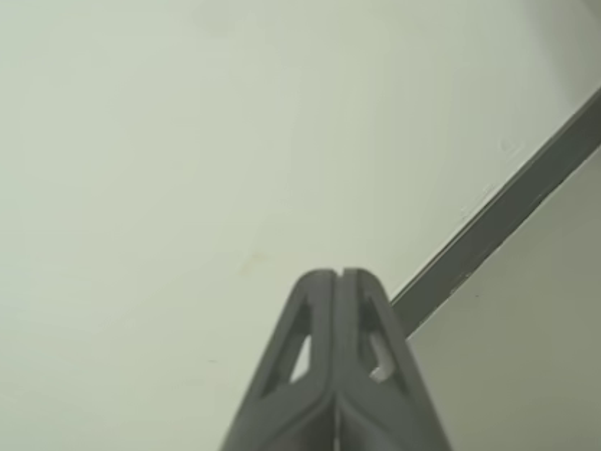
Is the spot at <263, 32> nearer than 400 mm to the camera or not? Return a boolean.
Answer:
False
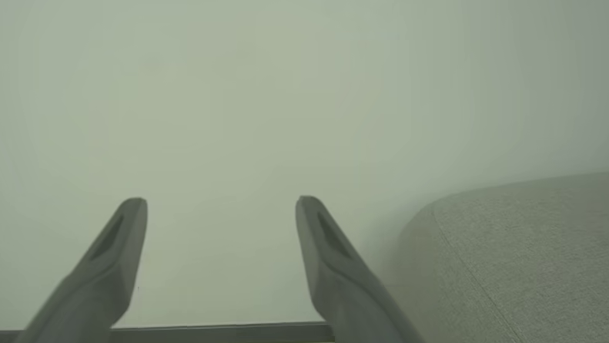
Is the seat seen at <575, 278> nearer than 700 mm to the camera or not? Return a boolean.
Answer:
True
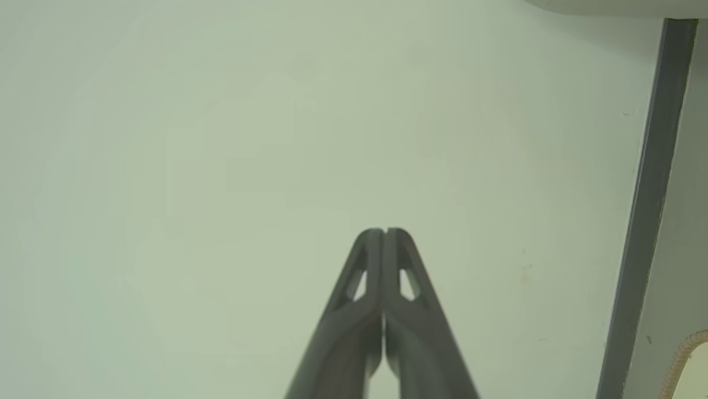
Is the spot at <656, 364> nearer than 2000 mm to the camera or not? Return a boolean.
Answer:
True
